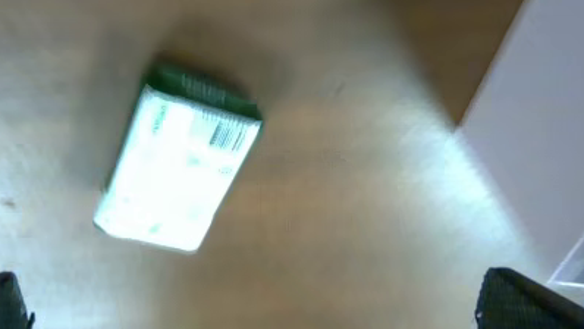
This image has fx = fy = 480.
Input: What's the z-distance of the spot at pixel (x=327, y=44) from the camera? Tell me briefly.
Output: Measured from the camera, the spot at pixel (x=327, y=44) is 21.2 cm away.
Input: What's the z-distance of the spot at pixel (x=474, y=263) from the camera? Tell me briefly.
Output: Measured from the camera, the spot at pixel (x=474, y=263) is 32.1 cm away.
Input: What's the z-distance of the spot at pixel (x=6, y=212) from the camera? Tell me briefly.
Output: Measured from the camera, the spot at pixel (x=6, y=212) is 25.7 cm away.
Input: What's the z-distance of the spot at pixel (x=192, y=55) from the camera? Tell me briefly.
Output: Measured from the camera, the spot at pixel (x=192, y=55) is 20.8 cm away.
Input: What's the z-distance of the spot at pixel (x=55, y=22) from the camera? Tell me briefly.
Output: Measured from the camera, the spot at pixel (x=55, y=22) is 19.3 cm away.
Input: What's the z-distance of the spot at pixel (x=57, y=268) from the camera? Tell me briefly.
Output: Measured from the camera, the spot at pixel (x=57, y=268) is 28.9 cm away.
